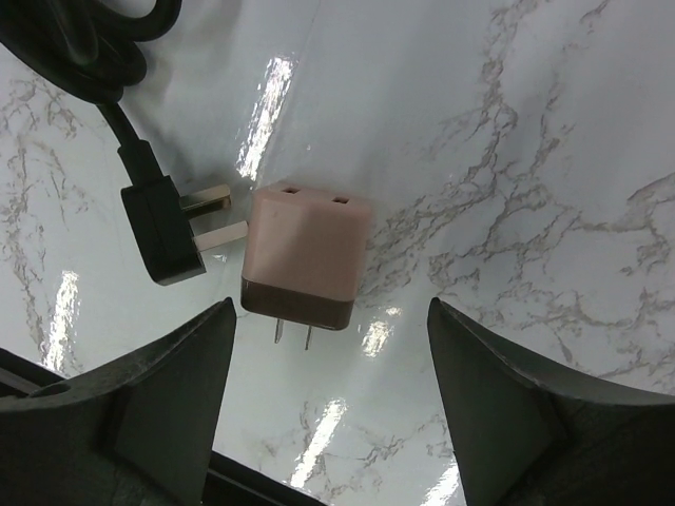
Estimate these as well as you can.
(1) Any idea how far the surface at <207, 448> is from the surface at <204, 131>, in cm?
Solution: 11.1
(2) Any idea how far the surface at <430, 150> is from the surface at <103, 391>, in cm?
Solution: 12.2
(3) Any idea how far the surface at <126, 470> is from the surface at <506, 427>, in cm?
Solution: 7.2
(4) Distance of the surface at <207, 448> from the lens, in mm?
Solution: 117
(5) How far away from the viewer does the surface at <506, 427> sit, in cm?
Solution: 8.1
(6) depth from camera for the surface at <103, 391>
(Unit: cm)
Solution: 7.2
